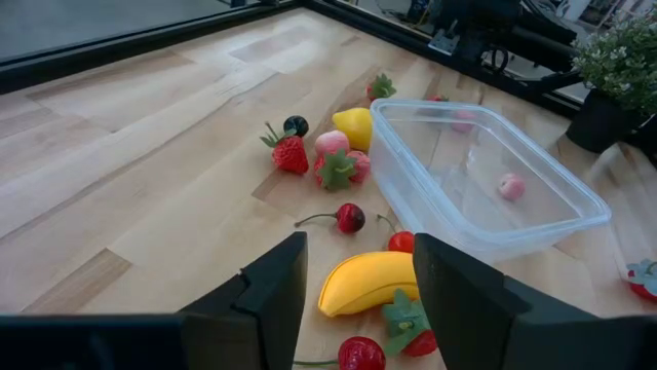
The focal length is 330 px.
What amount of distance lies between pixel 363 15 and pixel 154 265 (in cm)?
70.5

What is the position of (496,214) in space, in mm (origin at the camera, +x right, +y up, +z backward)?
(145, -23, -290)

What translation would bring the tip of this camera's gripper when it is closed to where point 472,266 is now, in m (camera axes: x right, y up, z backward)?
(0.024, 0.000, 0.031)

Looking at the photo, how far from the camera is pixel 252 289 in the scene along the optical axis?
0.221ft

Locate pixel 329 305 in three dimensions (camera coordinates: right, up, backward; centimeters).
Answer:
(-0.1, -6.9, -19.5)

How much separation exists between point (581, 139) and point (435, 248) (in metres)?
0.60

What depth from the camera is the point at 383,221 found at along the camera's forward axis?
255 millimetres

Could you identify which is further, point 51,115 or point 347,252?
point 51,115

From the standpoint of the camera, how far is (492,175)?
32.8cm

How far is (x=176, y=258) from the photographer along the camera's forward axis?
0.658ft

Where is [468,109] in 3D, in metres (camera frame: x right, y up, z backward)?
(0.164, 0.093, -0.396)

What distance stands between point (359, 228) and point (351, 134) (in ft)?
0.39

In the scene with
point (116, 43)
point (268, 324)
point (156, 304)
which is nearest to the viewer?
point (268, 324)

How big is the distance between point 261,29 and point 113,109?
251 millimetres

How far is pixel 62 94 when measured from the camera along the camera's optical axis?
0.917 feet

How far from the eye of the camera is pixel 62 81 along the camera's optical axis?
29.0 cm

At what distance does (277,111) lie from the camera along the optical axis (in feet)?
1.07

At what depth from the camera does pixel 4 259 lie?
0.590 feet

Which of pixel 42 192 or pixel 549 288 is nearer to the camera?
pixel 42 192

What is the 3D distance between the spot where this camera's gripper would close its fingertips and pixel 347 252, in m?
0.12

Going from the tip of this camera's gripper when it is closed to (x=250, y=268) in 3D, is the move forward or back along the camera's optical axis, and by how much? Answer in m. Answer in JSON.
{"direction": "back", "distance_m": 0.031}

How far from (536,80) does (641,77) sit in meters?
0.24

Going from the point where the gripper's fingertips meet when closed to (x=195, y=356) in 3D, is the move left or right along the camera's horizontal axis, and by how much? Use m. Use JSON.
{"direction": "left", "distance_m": 0.026}

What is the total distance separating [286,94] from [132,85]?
0.476 feet

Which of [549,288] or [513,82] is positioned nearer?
[549,288]

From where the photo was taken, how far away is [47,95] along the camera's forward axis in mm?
275

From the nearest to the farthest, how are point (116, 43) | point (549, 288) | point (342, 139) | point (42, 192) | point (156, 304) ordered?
point (156, 304), point (42, 192), point (549, 288), point (342, 139), point (116, 43)
